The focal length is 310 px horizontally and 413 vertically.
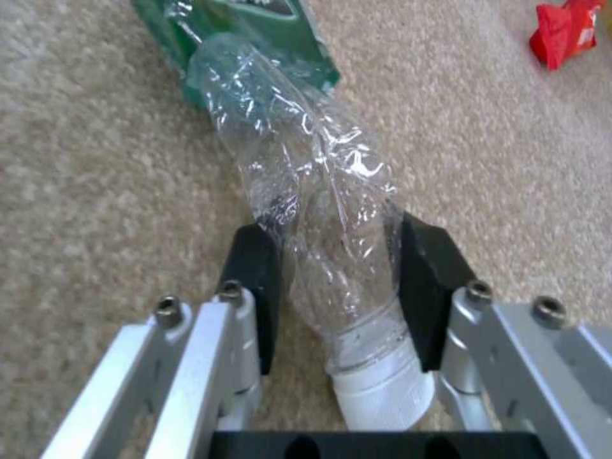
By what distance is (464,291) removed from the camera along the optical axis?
0.278 feet

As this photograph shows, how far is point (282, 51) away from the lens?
0.14 meters

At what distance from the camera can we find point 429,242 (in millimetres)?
102

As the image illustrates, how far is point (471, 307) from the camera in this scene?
80mm

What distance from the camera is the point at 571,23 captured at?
301 mm

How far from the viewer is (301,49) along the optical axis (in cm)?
13.8
